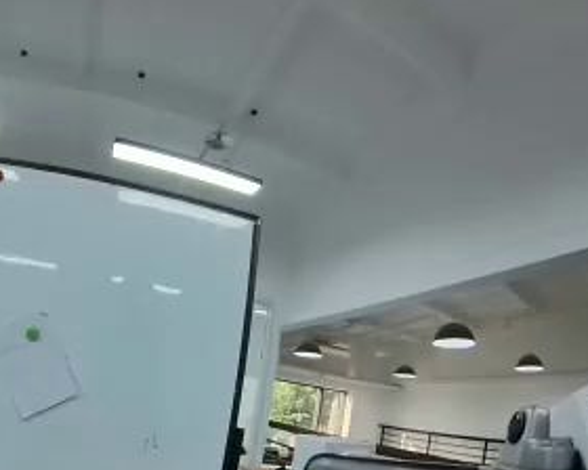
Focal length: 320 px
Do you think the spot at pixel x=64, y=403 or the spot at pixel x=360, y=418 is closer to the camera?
spot at pixel x=64, y=403
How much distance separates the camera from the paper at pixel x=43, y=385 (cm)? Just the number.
46.0
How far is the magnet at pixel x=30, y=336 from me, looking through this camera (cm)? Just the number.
48.4
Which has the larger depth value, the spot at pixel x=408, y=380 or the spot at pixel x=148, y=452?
spot at pixel x=408, y=380
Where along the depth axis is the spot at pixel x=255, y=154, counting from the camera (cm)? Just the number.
367.3
